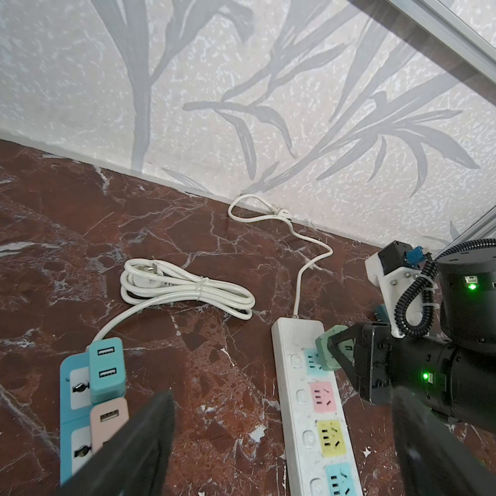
Operator: hey, is the gripper to the right of the marble right now?
(A) Yes
(B) No
Robot: (A) Yes
Operator: From the camera's view, compared with the marble, is the power strip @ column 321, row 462 right or left?
(A) left
(B) right
Robot: (B) right
Operator: Looking at the photo, should the gripper move up or down to increase its distance from the power strip?
(A) down
(B) up
Robot: (B) up
